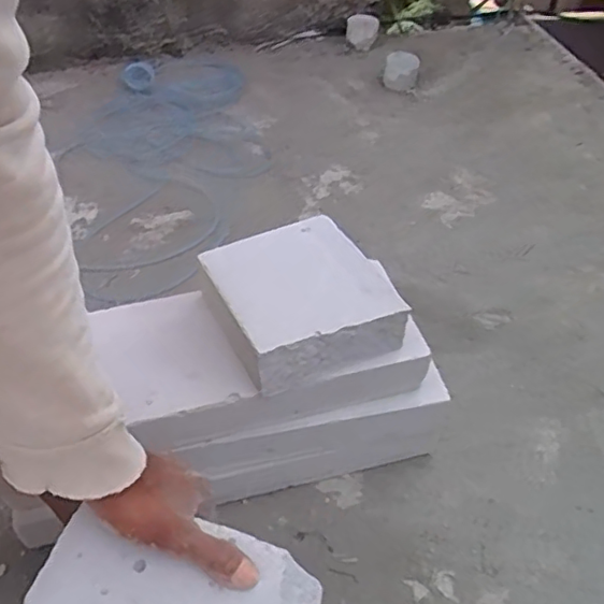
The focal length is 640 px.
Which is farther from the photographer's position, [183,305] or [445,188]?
[445,188]

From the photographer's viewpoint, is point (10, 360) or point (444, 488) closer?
point (10, 360)

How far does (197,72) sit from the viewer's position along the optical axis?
178.0 cm

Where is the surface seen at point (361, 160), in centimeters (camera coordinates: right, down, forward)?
(14.9, -35.2, 159.7)

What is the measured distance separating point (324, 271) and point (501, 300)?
555mm

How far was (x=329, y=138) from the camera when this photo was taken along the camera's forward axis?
5.668 ft

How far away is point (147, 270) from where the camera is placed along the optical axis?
128.7cm

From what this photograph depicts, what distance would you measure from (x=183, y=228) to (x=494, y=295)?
0.658 m

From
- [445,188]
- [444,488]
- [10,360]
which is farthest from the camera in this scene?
[445,188]

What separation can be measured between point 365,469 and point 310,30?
1477 millimetres

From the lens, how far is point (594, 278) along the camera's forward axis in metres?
1.329

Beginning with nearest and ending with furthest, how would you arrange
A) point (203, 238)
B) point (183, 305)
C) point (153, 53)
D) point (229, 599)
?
point (229, 599)
point (183, 305)
point (203, 238)
point (153, 53)

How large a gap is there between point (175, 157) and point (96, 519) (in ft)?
4.015

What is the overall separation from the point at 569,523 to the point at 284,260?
1.905 ft

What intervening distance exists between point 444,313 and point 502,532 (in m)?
0.445

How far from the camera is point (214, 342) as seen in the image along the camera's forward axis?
0.848 metres

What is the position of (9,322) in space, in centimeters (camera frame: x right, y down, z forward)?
(-16.2, 1.2, 35.5)

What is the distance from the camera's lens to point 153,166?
159.4 centimetres

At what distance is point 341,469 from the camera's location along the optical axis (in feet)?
3.201

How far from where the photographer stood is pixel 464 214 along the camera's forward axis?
1.448 m

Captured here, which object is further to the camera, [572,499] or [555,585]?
[572,499]

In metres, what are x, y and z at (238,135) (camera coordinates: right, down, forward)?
(-0.161, -0.419, 1.615)

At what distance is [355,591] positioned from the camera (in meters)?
0.860
